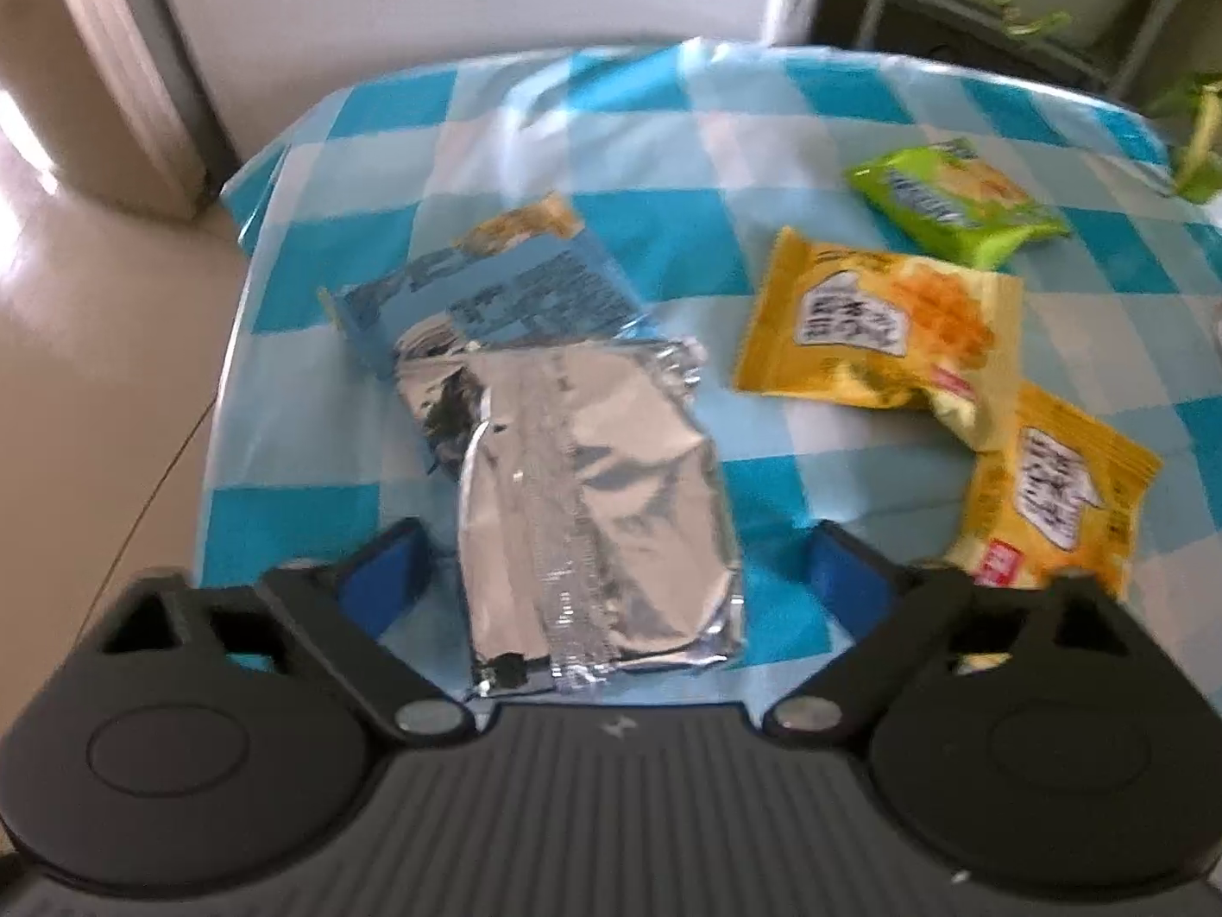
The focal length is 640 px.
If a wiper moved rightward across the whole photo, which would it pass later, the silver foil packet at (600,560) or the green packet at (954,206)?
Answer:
the green packet
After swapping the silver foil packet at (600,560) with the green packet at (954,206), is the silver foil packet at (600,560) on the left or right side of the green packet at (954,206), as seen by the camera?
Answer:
right
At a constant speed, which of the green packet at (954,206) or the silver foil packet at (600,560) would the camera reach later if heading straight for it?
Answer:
the green packet
